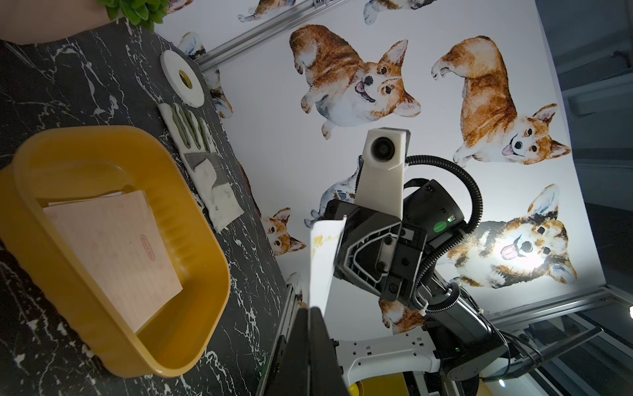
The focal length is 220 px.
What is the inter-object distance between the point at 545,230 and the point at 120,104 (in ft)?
3.515

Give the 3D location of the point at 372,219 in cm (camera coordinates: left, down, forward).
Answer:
(-5.3, 2.1, 18.6)

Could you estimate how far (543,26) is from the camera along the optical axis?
0.601 meters

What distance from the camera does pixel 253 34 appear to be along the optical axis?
0.635 m

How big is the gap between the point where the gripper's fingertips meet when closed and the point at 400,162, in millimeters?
147

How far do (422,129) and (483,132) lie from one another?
175mm

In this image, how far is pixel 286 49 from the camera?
66.0cm

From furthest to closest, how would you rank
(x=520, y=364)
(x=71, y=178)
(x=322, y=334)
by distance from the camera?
(x=520, y=364), (x=71, y=178), (x=322, y=334)

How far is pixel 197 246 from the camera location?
318 mm

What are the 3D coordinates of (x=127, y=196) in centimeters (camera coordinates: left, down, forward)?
(21.7, 0.3, 26.4)

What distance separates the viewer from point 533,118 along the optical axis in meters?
0.633

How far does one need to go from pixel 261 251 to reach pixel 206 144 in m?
0.298

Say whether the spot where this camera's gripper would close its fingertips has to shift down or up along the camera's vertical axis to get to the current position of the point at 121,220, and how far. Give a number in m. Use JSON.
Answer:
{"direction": "up", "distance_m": 0.021}

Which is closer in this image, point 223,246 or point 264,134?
point 223,246

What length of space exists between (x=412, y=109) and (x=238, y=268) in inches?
24.65

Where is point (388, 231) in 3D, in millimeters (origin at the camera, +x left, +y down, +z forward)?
(-63, 29, 178)

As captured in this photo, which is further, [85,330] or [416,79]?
[416,79]

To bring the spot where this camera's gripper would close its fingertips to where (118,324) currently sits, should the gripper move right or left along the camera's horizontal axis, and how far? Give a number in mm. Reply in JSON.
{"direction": "left", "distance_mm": 151}

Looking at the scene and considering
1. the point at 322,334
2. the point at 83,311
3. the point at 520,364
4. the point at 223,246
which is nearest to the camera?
the point at 322,334

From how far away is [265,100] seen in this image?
686 millimetres

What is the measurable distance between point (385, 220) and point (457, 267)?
0.687 metres

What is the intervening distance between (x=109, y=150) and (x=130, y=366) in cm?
20.3

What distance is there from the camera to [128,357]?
18.9 centimetres

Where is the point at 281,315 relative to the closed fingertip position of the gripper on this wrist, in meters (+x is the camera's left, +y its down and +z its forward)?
(0.077, 0.262, 0.509)

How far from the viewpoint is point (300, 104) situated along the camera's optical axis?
680 millimetres

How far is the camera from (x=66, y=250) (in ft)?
0.524
